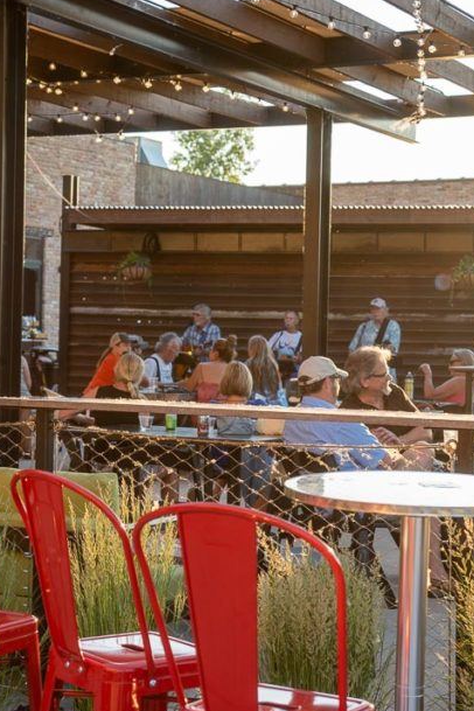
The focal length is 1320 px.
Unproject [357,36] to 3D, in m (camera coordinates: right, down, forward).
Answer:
(0.87, -2.28, 9.41)

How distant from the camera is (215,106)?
12.3 metres

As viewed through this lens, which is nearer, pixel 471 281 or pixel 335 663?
pixel 335 663

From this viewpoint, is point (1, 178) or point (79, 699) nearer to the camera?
point (79, 699)

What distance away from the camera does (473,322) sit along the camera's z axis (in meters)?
16.5

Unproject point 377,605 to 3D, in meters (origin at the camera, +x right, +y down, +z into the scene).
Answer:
(0.39, 0.69, 3.69)

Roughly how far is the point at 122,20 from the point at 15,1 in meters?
1.12

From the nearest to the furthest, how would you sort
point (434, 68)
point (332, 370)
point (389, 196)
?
point (332, 370) < point (434, 68) < point (389, 196)

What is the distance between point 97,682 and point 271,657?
2.94 feet

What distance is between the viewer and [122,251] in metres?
17.9

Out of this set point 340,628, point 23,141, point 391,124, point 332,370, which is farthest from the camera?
point 391,124

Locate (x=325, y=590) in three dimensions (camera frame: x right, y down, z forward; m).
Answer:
(0.23, 0.62, 3.52)

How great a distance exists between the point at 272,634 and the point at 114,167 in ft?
77.4

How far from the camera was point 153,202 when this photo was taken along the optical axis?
28.2 meters

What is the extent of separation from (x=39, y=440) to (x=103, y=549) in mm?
837

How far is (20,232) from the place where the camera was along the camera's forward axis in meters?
7.73

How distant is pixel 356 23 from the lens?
9.35m

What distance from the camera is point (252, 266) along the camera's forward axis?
1758 centimetres

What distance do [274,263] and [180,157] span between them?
39883 millimetres

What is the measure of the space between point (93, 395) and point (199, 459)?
1642mm

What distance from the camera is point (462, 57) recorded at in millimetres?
9864

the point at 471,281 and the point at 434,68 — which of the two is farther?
the point at 471,281

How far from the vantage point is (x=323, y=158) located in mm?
11760
